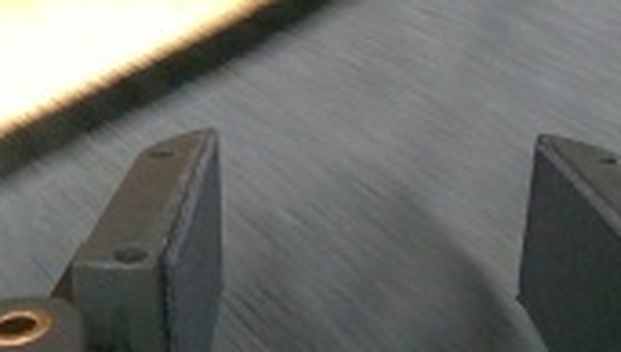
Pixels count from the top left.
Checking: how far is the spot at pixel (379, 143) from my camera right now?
Looks like 14.4 centimeters.
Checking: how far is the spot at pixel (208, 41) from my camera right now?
Looks like 15.1 centimeters.
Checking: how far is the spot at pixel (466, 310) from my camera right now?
Looks like 12.0 centimeters.
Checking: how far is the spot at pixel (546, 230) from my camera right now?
Looks like 9.7 centimeters.
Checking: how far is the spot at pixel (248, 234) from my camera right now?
Looks like 12.4 centimeters.
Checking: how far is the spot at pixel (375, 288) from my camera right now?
Looks like 13.1 centimeters.
